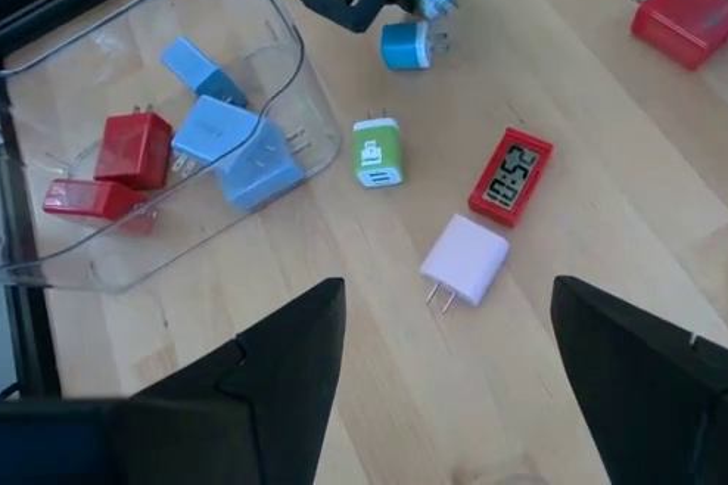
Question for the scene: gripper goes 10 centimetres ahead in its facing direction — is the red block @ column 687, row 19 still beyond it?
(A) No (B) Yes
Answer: B
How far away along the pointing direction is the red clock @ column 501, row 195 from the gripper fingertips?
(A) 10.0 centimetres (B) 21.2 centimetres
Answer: B
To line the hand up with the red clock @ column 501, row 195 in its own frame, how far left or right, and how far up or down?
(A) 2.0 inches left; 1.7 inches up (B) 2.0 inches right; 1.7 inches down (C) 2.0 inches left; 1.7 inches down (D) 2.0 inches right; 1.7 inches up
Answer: B
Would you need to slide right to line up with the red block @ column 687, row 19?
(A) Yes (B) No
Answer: A
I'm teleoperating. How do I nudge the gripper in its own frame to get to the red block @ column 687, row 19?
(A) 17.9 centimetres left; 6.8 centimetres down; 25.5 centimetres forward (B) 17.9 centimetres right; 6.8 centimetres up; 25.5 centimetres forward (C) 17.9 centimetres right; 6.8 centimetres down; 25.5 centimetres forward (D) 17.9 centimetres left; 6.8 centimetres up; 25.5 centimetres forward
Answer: B
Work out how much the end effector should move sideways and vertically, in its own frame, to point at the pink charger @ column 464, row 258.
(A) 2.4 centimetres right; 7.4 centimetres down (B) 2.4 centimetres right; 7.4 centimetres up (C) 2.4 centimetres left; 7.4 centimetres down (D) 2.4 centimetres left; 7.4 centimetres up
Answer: A
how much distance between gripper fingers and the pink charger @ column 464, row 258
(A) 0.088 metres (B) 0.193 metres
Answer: B
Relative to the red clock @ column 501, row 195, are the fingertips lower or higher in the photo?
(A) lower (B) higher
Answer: A
